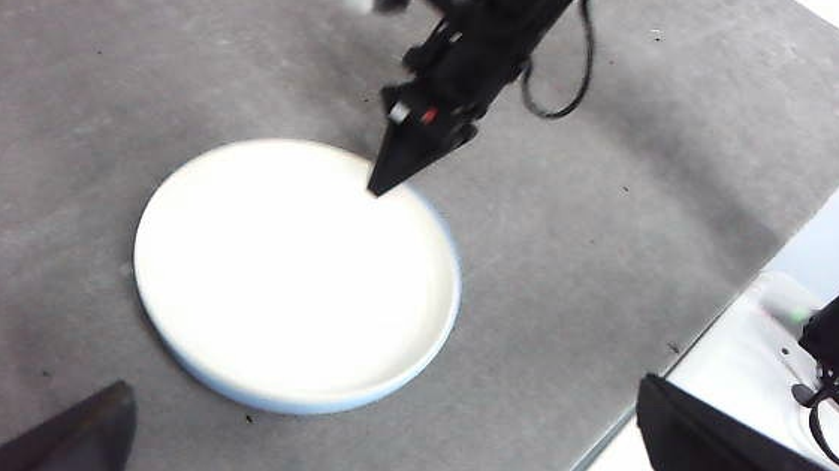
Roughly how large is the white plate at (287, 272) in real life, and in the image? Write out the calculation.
Real size ≈ 22.0 cm
Opposite edges: (135, 277), (461, 277)
Apparent size = 461 - 135 = 326 px
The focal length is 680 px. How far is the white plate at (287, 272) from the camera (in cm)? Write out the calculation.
Distance = focal length · real size / apparent size = 680 · 22.0 / 326 = 45.9 cm
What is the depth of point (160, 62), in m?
0.59
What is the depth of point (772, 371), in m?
0.52
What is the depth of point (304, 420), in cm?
42.3
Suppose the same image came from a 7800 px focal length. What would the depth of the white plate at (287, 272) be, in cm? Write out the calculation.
Distance = focal length · real size / apparent size = 7800 · 22.0 / 326 = 526.4 cm
